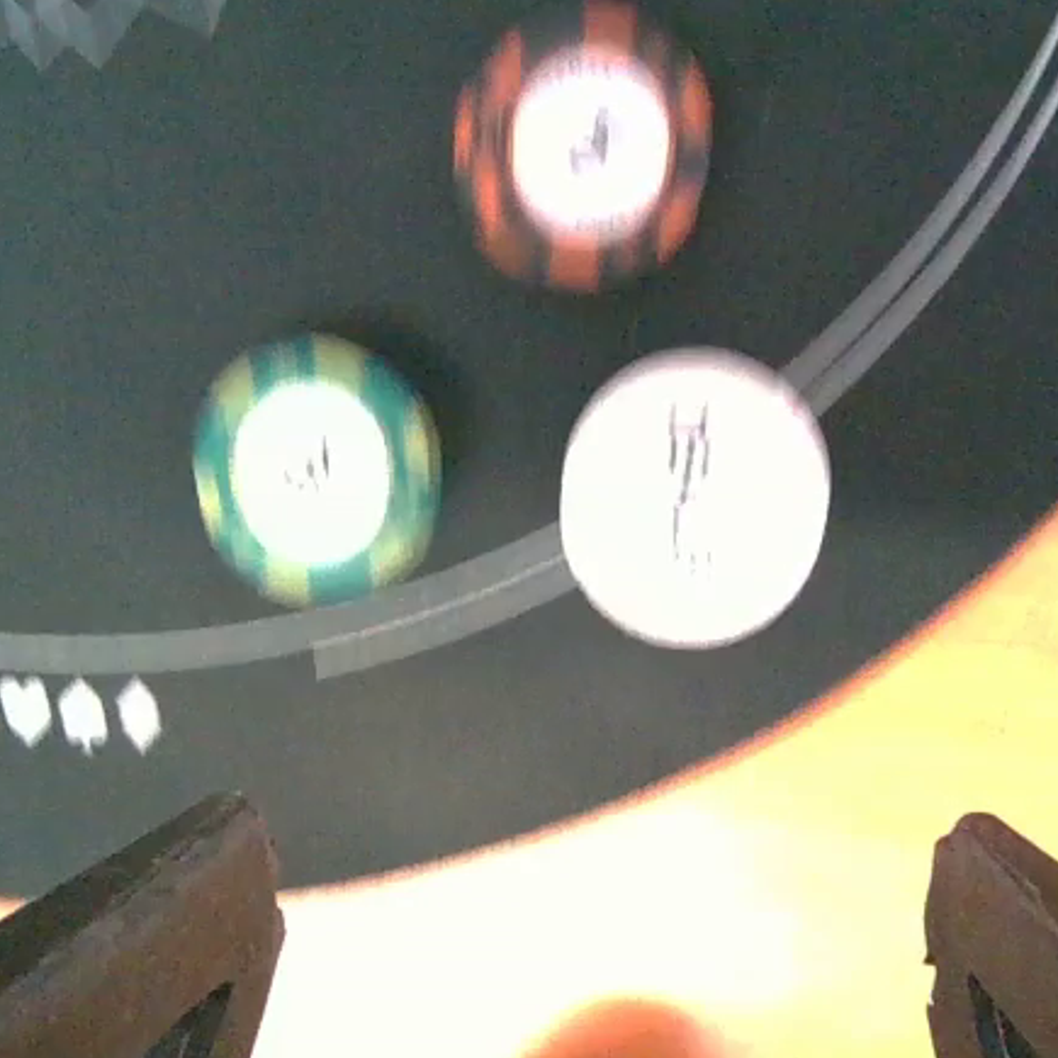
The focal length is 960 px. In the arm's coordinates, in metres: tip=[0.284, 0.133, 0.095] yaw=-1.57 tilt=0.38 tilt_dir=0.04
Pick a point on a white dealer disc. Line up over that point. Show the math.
White dealer disc: at (699, 463)
Going straight down, the gripper lands at: (619, 675)
Offset right in the image ≈ 0.013 m
Offset up in the image ≈ 0.039 m
Image right, in the arm's axes = (cos(yaw), sin(yaw)) = (cos(-1.57), sin(-1.57)) = (0.001, -1.000)
Image up, in the arm's axes = (-sin(yaw), cos(yaw)) = (1.000, 0.001)
Move = offset right × image right + offset up × image up = 0.013 × (0.001, -1.000) + 0.039 × (1.000, 0.001) = (0.039, -0.013) m
Target = tip + move = (0.284, 0.133) + (0.039, -0.013) = (0.323, 0.120) m
Length of the move = √(0.039² + (-0.013)²) = 0.041 m
Lined up to begin with (within 0.02 m)? 0.041 ≥ 0.02, so no
